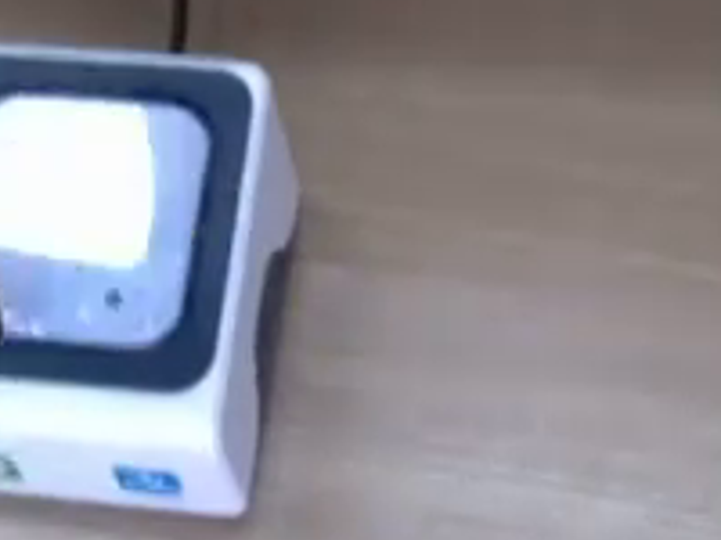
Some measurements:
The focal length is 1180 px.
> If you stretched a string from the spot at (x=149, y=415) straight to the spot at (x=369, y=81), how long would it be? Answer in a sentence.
The distance separating the spot at (x=149, y=415) and the spot at (x=369, y=81) is roughly 17.3 centimeters.
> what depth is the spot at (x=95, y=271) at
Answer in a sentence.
By my estimate, the spot at (x=95, y=271) is 31.3 centimeters from the camera.
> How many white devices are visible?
There is one white device.
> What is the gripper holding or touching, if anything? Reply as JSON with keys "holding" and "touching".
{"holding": null, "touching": null}
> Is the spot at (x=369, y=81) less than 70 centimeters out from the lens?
yes
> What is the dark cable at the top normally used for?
Carrying power or data
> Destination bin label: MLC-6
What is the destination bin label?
The destination bin label is MLC-6.
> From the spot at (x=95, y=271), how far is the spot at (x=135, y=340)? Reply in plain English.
Straight-line distance, the spot at (x=95, y=271) to the spot at (x=135, y=340): 2.2 centimeters.
